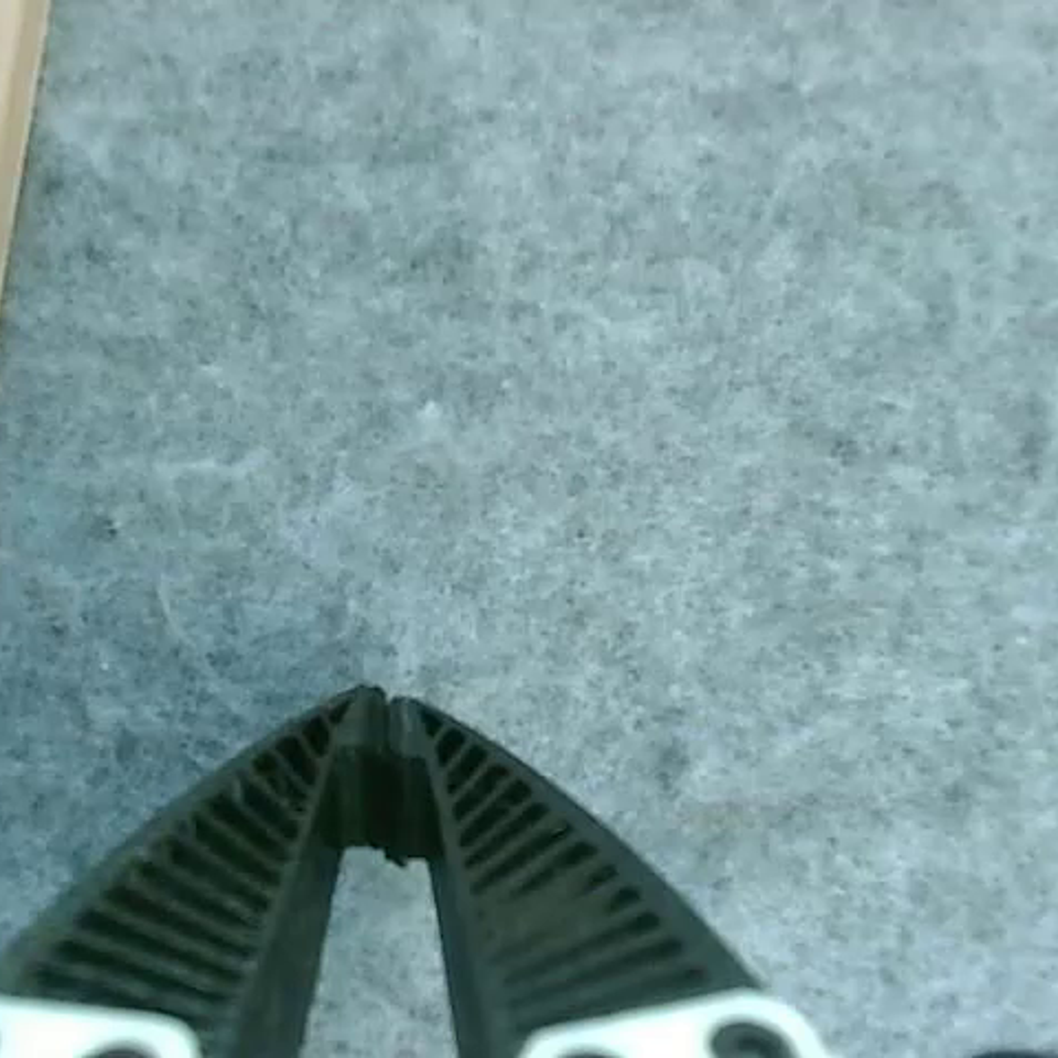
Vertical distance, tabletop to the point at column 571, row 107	0.0 cm
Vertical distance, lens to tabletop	14.6 cm
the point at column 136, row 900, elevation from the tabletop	5.2 cm
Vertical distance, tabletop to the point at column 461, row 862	4.6 cm
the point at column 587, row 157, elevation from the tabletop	0.0 cm
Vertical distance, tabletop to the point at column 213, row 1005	6.0 cm
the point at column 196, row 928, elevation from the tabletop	5.4 cm
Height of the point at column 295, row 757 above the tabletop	3.0 cm
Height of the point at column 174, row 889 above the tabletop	5.0 cm
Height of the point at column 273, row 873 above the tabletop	4.6 cm
